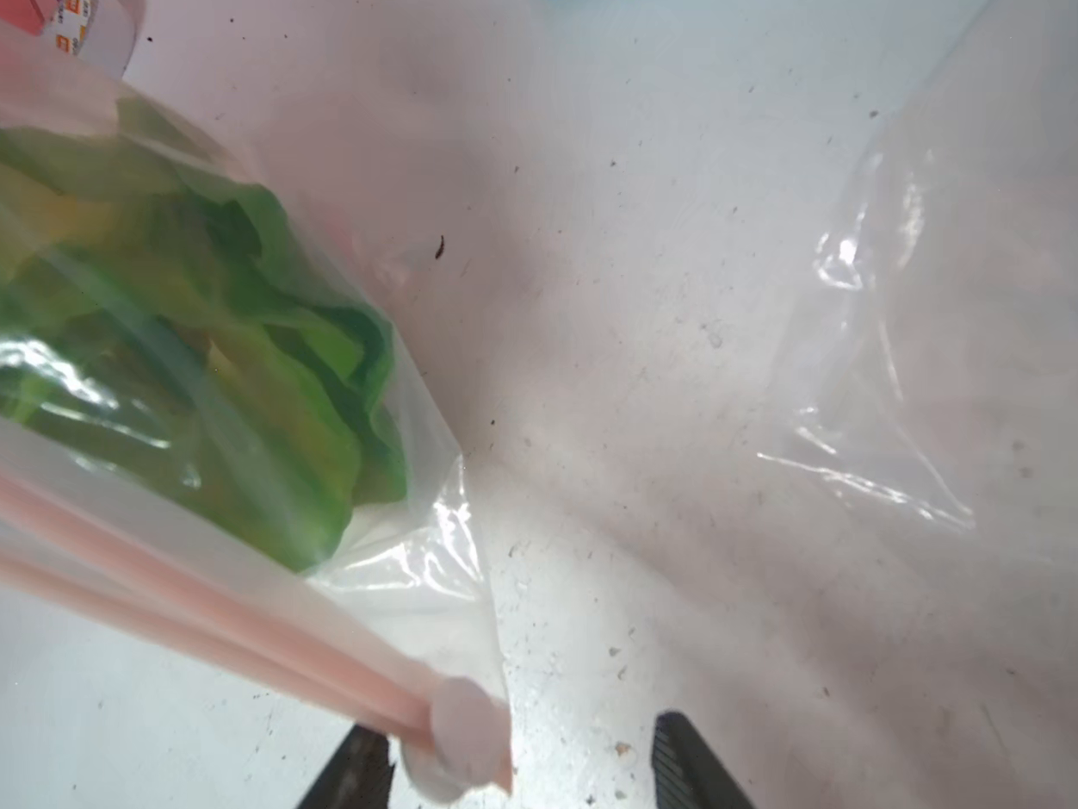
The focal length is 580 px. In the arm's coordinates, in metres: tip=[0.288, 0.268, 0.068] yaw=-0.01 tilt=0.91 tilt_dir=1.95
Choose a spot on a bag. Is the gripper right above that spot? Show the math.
Bag: at (1075, 370)
Going straight down, the gripper lands at: (622, 711)
Offset right in the picture ≈ 0.102 m
Offset up in the picture ≈ 0.065 m
Picture right, in the arm's axes = (cos(yaw), sin(yaw)) = (cos(-0.01), sin(-0.01)) = (1.000, -0.010)
Picture up, in the arm's axes = (-sin(yaw), cos(yaw)) = (0.010, 1.000)
Move = offset right · picture right + offset up · picture up = 0.102 · (1.000, -0.010) + 0.065 · (0.010, 1.000) = (0.103, 0.064) m
Goal = tip + move = (0.288, 0.268) + (0.103, 0.064) = (0.391, 0.332) m
Length of the move = √(0.103² + 0.064²) = 0.121 m
Lined up (within 0.02 m)? 0.121 ≥ 0.02, so no
